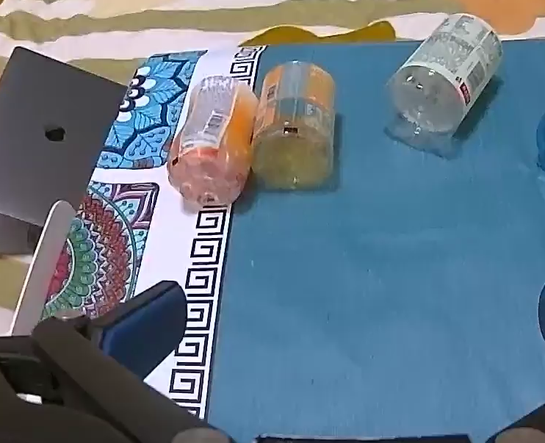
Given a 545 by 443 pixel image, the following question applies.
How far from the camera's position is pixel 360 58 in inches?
19.04

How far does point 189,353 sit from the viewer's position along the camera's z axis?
346mm

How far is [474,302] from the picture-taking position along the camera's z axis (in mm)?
329

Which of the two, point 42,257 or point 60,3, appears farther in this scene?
point 60,3

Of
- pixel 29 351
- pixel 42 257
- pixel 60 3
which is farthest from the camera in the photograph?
pixel 60 3

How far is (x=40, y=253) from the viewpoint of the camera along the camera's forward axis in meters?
0.368

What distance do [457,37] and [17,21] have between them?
0.962 m

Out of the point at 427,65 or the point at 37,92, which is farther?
the point at 37,92

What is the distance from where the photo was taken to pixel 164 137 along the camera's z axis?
0.467 m

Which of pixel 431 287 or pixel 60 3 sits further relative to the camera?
pixel 60 3

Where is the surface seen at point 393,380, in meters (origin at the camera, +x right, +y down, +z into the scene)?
(0.069, 0.095, 0.311)

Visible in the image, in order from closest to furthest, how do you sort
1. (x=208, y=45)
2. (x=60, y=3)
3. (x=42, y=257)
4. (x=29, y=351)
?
1. (x=29, y=351)
2. (x=42, y=257)
3. (x=208, y=45)
4. (x=60, y=3)

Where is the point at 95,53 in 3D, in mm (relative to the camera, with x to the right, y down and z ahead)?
(-321, -286, 905)

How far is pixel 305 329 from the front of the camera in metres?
0.341

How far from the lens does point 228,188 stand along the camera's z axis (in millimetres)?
389

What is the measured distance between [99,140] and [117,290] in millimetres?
420

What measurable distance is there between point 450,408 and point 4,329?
586 millimetres

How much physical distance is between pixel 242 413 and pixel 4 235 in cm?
50.6

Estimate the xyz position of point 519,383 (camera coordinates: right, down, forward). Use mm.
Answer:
(142, 100, 292)

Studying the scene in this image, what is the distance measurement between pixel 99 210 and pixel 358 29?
548mm

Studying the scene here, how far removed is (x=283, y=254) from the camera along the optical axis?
377mm

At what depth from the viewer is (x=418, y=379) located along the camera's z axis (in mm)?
307

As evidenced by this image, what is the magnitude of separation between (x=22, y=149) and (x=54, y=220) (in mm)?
340
